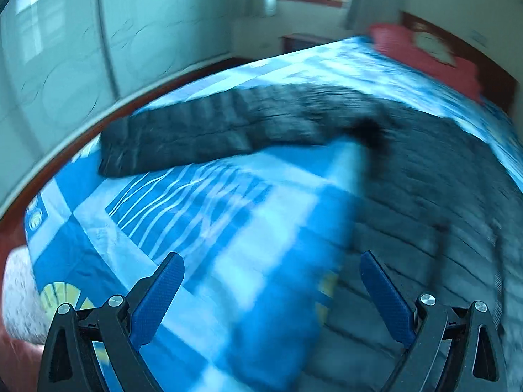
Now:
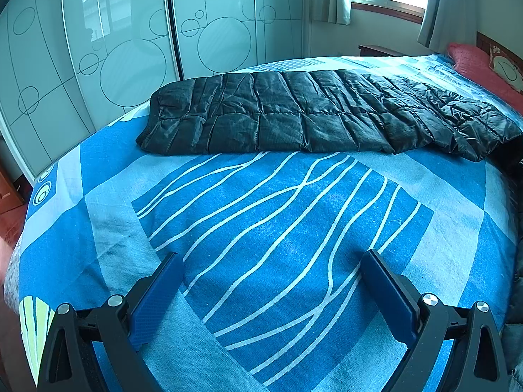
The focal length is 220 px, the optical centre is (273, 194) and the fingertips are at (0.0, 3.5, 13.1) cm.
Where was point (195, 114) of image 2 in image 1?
[132, 146]
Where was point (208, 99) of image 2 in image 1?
[138, 133]
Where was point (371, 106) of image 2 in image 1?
[246, 120]
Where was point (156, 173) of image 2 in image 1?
[115, 190]
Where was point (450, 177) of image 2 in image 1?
[297, 162]
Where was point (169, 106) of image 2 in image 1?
[114, 142]
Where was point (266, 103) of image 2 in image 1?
[174, 131]
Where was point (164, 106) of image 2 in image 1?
[111, 142]
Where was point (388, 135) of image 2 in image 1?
[252, 140]
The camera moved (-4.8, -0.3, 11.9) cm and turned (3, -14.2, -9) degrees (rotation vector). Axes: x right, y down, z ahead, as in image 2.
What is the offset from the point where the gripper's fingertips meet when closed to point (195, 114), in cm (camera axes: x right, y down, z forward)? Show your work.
Match in image 1: (132, 146)
Lens distortion: too large to triangulate
Estimated depth: about 19.5 cm
Right of the camera: about -7.6 cm
Down from the camera: about -7.9 cm
From the fingertips = (right, down, depth) - fingertips = (-7.6, -7.9, 19.5) - (0.0, 3.5, 13.1) = (-7.6, -11.4, 6.4) cm
Between the fingers? no
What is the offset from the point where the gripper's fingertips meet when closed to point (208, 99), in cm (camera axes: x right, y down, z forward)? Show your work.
Match in image 1: (138, 133)
Lens distortion: too large to triangulate
Estimated depth: about 21.2 cm
Right of the camera: about -7.0 cm
Down from the camera: about -10.3 cm
From the fingertips = (right, down, depth) - fingertips = (-7.0, -10.3, 21.2) - (0.0, 3.5, 13.1) = (-7.0, -13.8, 8.1) cm
Between the fingers? no
